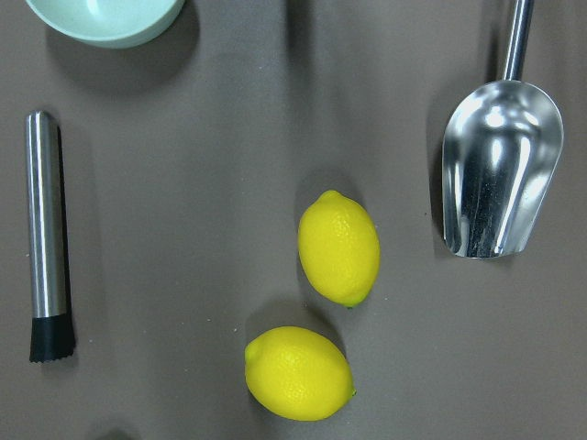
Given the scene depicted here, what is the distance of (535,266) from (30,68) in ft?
1.58

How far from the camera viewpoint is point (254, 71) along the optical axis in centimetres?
37.9

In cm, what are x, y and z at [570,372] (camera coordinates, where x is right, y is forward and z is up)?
(24.6, 37.5, -13.7)

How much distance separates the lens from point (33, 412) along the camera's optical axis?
36.0cm

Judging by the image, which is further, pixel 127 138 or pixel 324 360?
pixel 127 138

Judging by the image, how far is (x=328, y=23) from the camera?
383 mm

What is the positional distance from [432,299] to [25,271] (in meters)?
0.35

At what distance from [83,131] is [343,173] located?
0.759 ft

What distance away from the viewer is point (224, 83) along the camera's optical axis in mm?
378

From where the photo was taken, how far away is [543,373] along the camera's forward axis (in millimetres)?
375

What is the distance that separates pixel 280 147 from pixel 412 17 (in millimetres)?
170

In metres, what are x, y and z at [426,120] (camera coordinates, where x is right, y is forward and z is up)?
(0.118, 0.382, 0.089)

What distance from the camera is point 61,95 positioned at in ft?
1.22

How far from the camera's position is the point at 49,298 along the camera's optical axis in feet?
1.13

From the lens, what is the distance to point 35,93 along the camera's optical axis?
373 millimetres

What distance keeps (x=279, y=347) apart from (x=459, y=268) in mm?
176

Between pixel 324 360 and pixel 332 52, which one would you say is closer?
pixel 324 360

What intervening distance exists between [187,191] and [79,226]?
0.10 meters

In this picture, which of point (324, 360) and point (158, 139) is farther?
point (158, 139)

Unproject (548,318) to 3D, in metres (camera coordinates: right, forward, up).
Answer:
(0.226, 0.377, -0.089)

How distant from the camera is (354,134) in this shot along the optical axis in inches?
14.93
